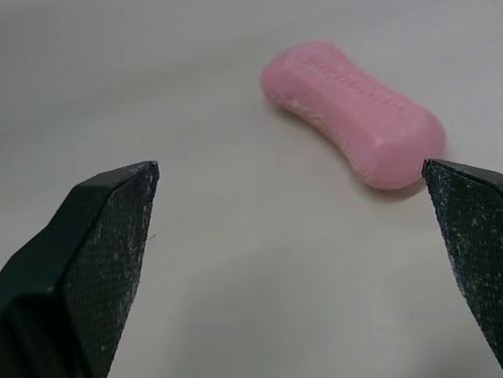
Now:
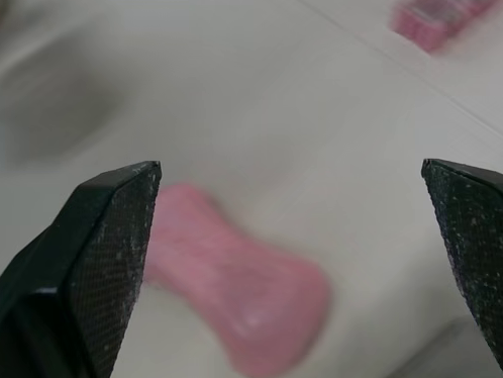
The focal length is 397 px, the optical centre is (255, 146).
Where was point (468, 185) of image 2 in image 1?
on the gripper
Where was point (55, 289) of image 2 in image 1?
on the gripper
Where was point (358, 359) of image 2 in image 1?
hidden
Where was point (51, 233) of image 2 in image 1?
on the gripper
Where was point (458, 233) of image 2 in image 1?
on the gripper
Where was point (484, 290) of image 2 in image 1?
on the gripper
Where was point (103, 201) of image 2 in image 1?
on the gripper
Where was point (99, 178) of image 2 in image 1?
on the gripper
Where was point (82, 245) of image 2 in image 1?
on the gripper
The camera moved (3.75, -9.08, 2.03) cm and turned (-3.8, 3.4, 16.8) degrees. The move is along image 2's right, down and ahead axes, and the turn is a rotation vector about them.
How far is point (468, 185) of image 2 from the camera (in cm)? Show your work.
Same point in image 1: it moves with the camera, so can't triangulate
Depth by eye ~ 8.2 cm
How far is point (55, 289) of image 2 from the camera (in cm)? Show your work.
Same point in image 1: it moves with the camera, so can't triangulate
Depth by eye ~ 5.5 cm
